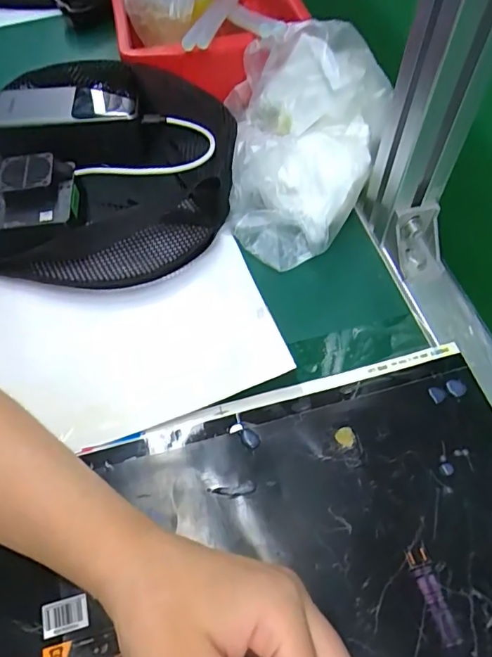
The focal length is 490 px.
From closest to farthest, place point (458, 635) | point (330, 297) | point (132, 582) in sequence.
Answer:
1. point (132, 582)
2. point (458, 635)
3. point (330, 297)

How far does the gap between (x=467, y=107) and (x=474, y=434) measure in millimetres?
205

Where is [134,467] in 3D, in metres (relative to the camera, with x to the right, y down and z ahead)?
(-0.070, 0.087, 0.310)

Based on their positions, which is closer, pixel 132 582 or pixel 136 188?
pixel 132 582

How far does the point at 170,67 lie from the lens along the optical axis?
44.9 centimetres

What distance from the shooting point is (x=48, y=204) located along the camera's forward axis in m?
0.382

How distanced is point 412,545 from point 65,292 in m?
0.296

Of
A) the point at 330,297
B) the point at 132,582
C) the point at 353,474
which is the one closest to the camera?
the point at 132,582

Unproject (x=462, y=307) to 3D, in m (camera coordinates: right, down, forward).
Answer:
(0.162, -0.015, 0.368)

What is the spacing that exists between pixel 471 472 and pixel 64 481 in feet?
0.776

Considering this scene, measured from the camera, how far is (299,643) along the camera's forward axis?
20.5 cm

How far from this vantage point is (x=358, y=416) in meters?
0.324

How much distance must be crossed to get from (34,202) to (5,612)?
0.278 m

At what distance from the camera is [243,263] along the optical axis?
41.7 centimetres

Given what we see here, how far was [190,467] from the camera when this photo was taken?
1.020 feet

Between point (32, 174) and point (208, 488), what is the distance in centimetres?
27.6

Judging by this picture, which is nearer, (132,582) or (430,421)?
(132,582)

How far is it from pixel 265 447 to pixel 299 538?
0.058 meters

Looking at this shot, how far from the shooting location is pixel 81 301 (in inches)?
15.20

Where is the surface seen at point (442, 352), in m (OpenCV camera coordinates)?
(0.139, 0.017, 0.348)

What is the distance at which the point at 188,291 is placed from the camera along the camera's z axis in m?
0.409

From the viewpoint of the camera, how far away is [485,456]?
0.307 metres

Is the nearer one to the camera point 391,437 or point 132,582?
point 132,582
